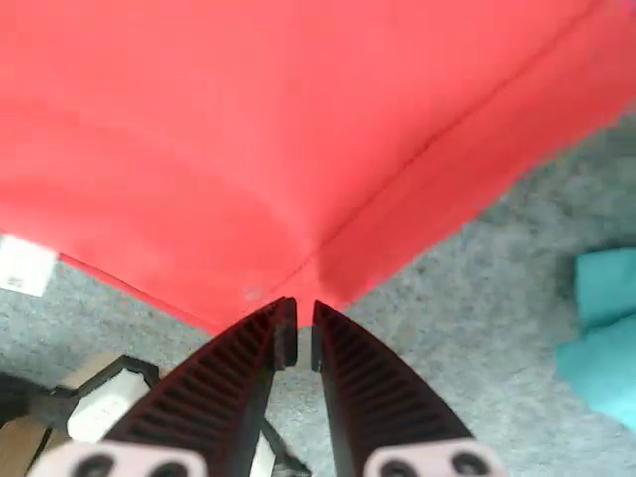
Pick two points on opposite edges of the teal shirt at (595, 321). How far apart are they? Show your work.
Actual size ≈ 5.0 cm
Opposite edges: (595, 252), (595, 410)
Apparent size = 410 - 252 = 158 px
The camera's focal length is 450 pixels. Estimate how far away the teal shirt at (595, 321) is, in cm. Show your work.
Depth = focal length * actual size / apparent size = 450 * 5.0 / 158 = 14.2 cm
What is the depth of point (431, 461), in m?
0.072
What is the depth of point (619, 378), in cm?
13.4
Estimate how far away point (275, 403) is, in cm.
22.0
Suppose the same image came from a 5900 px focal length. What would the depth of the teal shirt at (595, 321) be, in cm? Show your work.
Depth = focal length * actual size / apparent size = 5900 * 5.0 / 158 = 186.7 cm
